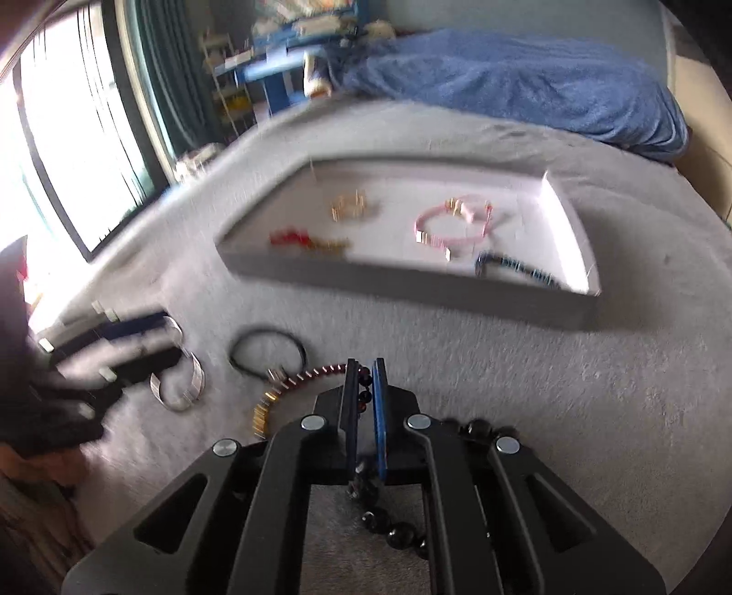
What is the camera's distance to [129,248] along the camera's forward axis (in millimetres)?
310

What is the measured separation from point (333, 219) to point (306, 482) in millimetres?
244

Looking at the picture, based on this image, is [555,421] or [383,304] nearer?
[555,421]

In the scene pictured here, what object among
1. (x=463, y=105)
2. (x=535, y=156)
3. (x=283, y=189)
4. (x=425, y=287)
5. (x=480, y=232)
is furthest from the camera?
(x=463, y=105)

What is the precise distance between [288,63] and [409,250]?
5.040 feet

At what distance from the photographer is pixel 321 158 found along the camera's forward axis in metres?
0.32

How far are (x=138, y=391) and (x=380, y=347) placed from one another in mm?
190

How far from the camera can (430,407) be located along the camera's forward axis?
13.7 cm

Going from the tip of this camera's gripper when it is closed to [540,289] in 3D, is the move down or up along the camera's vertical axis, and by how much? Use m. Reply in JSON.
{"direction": "up", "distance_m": 0.043}

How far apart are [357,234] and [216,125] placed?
6.944ft

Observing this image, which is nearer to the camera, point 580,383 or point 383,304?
point 580,383

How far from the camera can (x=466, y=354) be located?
6.09 inches

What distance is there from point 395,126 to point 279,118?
0.33 m

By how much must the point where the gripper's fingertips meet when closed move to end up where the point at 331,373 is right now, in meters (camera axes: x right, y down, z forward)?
(-0.019, 0.005, 0.029)

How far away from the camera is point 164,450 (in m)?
0.13

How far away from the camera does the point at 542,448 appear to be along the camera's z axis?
0.11 metres

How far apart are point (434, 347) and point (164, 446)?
0.18m

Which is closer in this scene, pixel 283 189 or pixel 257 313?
pixel 257 313

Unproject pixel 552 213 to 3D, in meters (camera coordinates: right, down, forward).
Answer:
(0.184, -0.084, 0.218)

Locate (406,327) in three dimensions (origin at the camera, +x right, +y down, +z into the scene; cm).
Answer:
(2.7, 1.7, 17.3)

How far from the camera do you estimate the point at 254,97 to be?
1.62m

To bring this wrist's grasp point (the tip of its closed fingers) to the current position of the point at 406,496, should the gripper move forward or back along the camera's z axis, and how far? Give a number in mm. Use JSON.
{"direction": "back", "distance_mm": 22}

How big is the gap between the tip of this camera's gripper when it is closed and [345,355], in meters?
0.04

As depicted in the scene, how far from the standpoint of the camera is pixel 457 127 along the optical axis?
473 millimetres

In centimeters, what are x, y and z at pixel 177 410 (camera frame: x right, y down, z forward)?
(-12.4, 7.4, 14.9)

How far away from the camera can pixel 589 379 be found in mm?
125

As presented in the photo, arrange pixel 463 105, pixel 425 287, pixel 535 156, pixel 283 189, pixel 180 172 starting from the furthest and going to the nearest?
pixel 180 172 → pixel 463 105 → pixel 535 156 → pixel 283 189 → pixel 425 287
